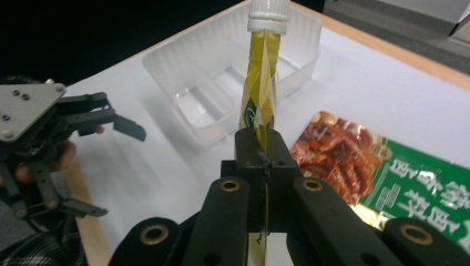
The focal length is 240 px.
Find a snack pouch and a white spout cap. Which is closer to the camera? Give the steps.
Snack pouch: at (394, 181), depth ≈ 26.6 cm
White spout cap: at (268, 16), depth ≈ 10.8 cm
Compare the depths: 10.8 < 26.6
Closer to the camera: white spout cap
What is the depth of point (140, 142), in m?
0.36
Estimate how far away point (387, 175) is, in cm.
27.1
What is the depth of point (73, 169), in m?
0.35
